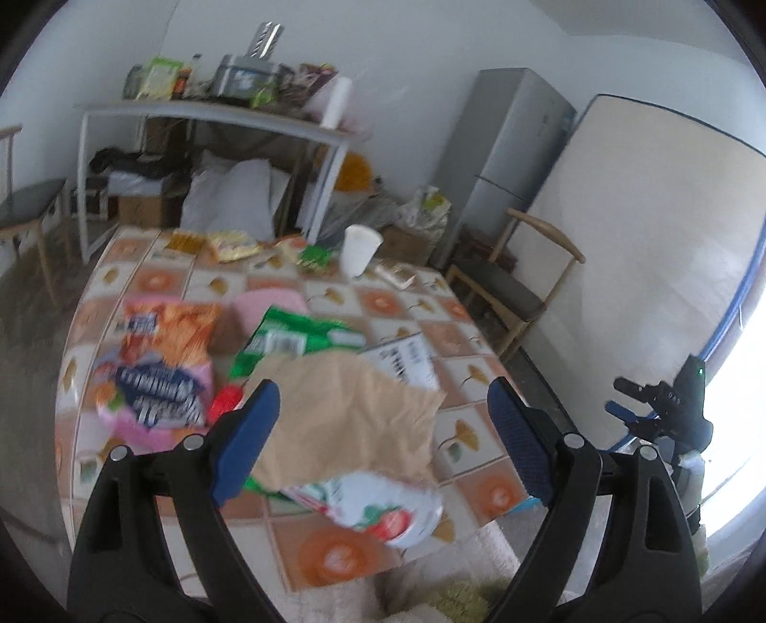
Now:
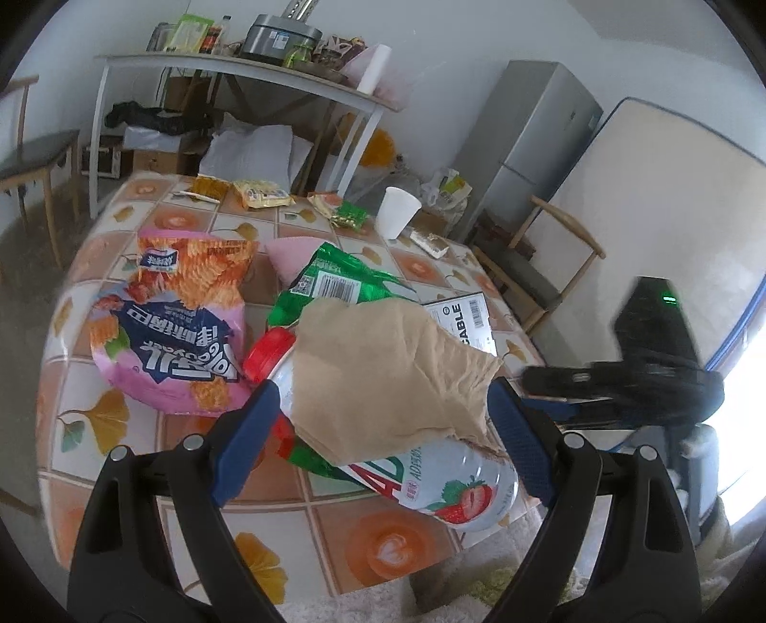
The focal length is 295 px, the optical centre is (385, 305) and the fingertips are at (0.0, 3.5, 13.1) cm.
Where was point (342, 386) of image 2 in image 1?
[285, 427]
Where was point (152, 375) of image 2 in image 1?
[143, 426]
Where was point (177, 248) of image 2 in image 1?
[157, 312]
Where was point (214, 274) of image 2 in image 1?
[187, 336]
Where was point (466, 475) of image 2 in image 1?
[384, 500]
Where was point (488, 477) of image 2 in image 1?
[407, 502]
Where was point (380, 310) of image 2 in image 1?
[320, 361]
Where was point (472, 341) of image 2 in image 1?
[411, 380]
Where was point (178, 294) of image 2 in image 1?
[160, 354]
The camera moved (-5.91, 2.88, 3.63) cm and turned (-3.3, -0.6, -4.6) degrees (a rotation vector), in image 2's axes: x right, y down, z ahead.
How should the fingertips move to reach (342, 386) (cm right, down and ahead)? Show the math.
Same point in image 1: (285, 427)
Lens distortion: too large to triangulate
Estimated depth: about 16.2 cm
Right of the camera: about -2.4 cm
Down from the camera: about 4.6 cm
Offset = (right, down, depth) - fingertips = (-2.4, 4.6, 16.2) - (0.0, 3.5, 13.1) = (-2.4, 1.1, 3.1) cm
Would closing now pinch that exact spot? no
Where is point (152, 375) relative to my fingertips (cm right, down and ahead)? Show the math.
Same point in image 1: (143, 426)
Lens distortion: too large to triangulate
Estimated depth: about 12.8 cm
Right of the camera: about -13.5 cm
Down from the camera: about 4.1 cm
Offset = (right, down, depth) - fingertips = (-13.5, 4.1, 12.8) - (0.0, 3.5, 13.1) = (-13.5, 0.6, -0.3) cm
Would closing now pinch that exact spot? no
